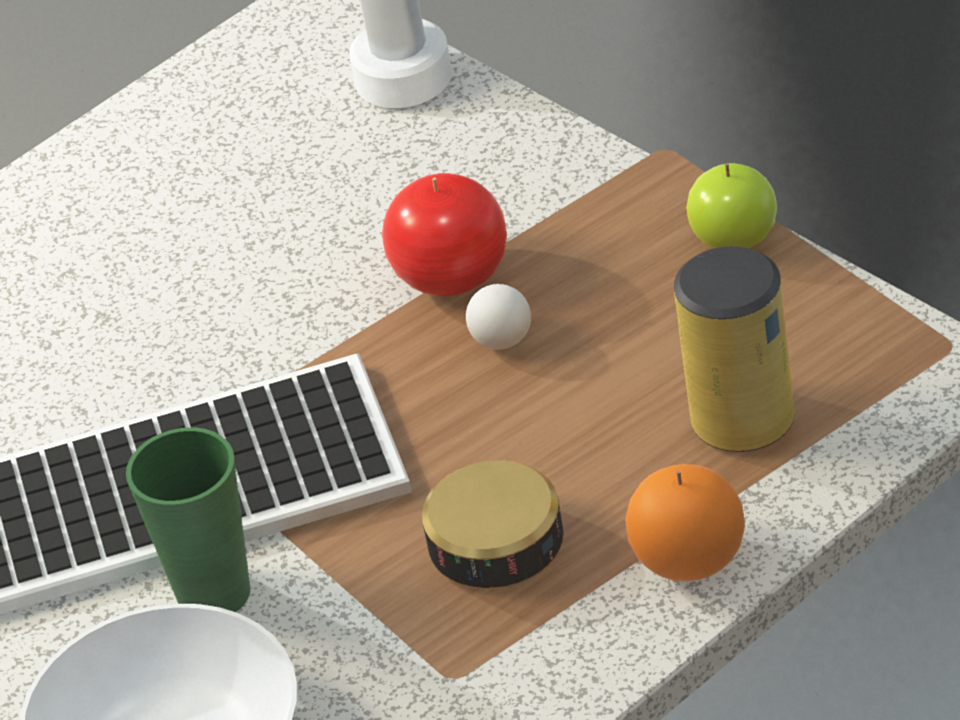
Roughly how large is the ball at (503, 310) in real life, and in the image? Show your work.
Physical size ≈ 4.2 cm
Edge pixels: (475, 339), (521, 294)
Size in pixels = √((521 - 475)² + (339 - 294)²) = 64 px
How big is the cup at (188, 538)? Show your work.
Physical size ≈ 10.9 cm
Edge pixels: (175, 429), (197, 603)
Size in pixels = √((197 - 175)² + (603 - 429)²) = 175 px
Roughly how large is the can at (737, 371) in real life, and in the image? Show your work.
Physical size ≈ 13.2 cm
Edge pixels: (722, 247), (748, 450)
Size in pixels = √((748 - 722)² + (450 - 247)²) = 205 px
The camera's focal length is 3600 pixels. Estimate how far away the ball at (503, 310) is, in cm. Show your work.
Depth = focal length × physical size / size in pixels = 3600 × 4.2 / 64 = 236.2 cm
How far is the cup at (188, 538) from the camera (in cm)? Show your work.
Depth = focal length × physical size / size in pixels = 3600 × 10.9 / 175 = 224.2 cm
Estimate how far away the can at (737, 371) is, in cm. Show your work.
Depth = focal length × physical size / size in pixels = 3600 × 13.2 / 205 = 231.8 cm
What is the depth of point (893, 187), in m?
3.426
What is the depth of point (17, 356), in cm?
243.5
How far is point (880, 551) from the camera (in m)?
3.078
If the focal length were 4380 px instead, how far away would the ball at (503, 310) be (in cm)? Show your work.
Depth = focal length × physical size / size in pixels = 4380 × 4.2 / 64 = 287.4 cm
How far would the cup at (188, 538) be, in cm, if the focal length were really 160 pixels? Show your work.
Depth = focal length × physical size / size in pixels = 160 × 10.9 / 175 = 10.0 cm
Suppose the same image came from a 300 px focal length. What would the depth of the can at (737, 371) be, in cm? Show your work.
Depth = focal length × physical size / size in pixels = 300 × 13.2 / 205 = 19.3 cm
